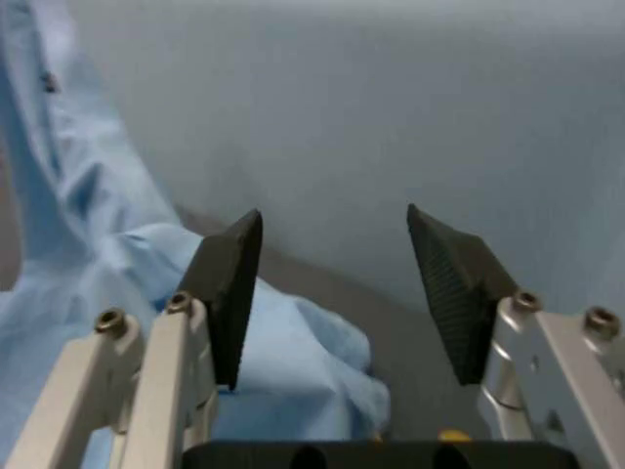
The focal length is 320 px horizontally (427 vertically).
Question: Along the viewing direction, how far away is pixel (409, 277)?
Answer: 524 mm

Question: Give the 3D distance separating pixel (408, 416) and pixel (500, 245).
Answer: 217 mm

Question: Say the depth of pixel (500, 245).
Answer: 431 mm

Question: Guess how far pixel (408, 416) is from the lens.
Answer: 368 mm

